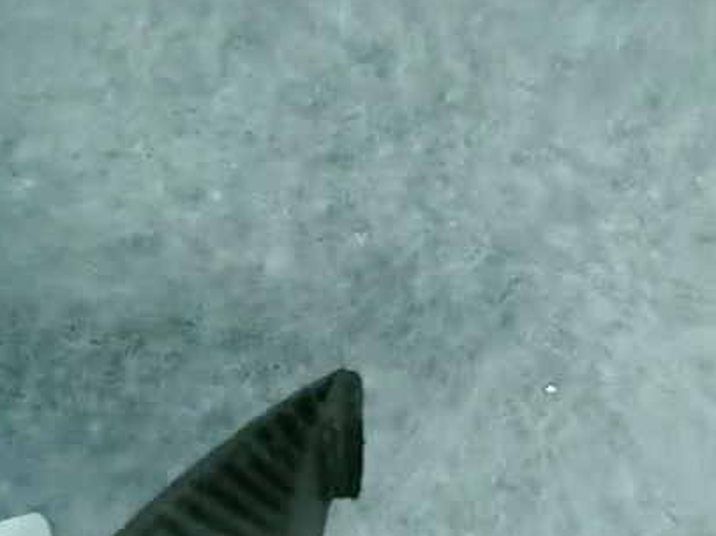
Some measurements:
- point 147,148 range from camera: 19.6cm
- point 275,164 range from camera: 19.1cm
- depth reading for point 593,483: 18.6cm
